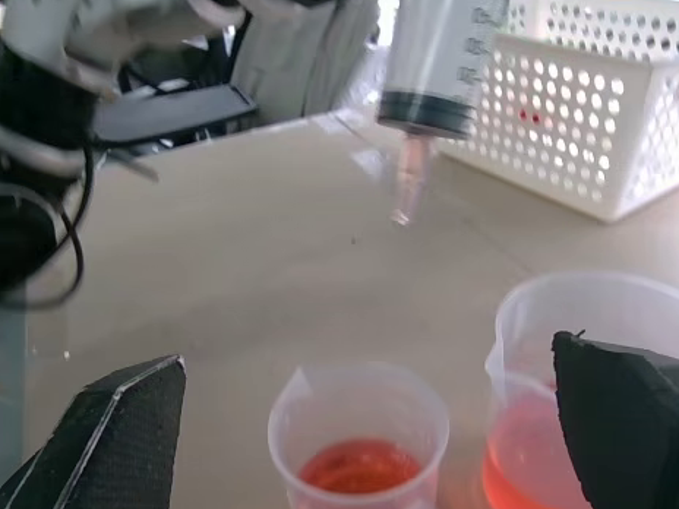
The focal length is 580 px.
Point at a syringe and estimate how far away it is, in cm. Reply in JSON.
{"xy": [448, 24], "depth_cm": 22.0}
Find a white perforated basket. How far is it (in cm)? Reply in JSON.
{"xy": [606, 85], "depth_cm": 42.2}
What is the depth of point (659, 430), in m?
0.071
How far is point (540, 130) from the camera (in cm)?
49.0
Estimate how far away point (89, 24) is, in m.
0.282
